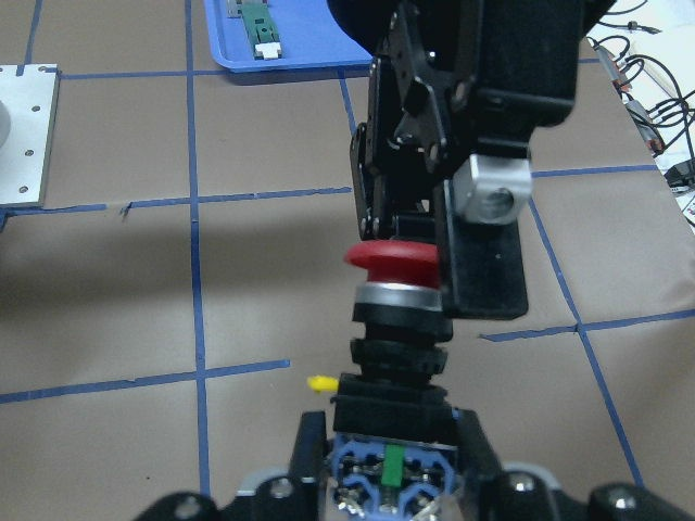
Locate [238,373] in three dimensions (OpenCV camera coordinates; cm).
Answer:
(-12.8, 13.1, 58.2)

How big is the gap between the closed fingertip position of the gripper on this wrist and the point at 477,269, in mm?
64

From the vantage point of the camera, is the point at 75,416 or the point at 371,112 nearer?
the point at 371,112

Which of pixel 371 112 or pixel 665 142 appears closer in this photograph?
pixel 371 112

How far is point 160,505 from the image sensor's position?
107 mm

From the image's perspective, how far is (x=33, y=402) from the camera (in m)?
0.545

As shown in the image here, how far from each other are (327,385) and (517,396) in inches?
19.28

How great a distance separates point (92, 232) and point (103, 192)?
6.3cm

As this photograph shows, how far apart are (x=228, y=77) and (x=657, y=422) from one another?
2.511 feet

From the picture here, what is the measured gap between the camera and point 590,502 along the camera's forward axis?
0.106 m

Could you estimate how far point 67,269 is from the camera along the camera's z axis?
619 millimetres

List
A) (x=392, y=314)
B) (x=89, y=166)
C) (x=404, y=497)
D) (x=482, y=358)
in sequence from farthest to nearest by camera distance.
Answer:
(x=89, y=166) → (x=482, y=358) → (x=392, y=314) → (x=404, y=497)

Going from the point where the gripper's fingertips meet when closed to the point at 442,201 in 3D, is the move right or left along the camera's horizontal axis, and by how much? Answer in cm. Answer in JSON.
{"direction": "right", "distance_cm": 2.1}

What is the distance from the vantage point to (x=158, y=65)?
0.792 m

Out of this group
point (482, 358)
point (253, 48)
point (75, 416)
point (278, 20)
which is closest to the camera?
point (75, 416)

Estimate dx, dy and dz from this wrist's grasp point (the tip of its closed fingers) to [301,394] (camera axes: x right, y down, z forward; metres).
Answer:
(-0.067, 0.096, 0.418)

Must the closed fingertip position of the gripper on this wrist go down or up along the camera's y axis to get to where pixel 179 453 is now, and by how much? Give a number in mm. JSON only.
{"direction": "down", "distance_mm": 147}

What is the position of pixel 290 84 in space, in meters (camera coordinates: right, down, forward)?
(-0.094, -0.280, 0.802)

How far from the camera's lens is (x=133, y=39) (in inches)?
31.99

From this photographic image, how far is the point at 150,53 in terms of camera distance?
802mm

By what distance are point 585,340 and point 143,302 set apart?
21.83 inches

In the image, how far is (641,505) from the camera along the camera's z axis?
0.330 ft

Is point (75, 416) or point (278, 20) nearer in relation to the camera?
point (75, 416)

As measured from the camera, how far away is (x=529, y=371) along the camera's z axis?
61.9 centimetres

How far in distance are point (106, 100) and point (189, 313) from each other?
37.2 cm

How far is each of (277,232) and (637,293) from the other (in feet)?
1.627

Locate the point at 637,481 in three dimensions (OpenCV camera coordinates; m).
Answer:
(0.327, 0.251, 0.570)
